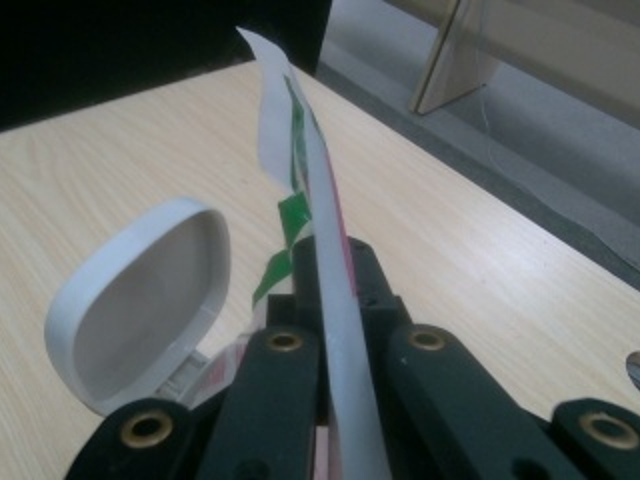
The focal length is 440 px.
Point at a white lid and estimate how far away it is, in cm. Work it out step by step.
Pixel: (137, 305)
Endpoints: (65, 381), (224, 222)
Span in the image = √((224 − 65)² + (381 − 222)²) = 225 px
True span ≈ 7.2 cm
Depth = focal length × true span ÷ span in the image = 440 × 7.2 ÷ 225 = 14.1 cm
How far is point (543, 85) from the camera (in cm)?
210.3
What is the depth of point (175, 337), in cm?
18.1
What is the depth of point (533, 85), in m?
2.089
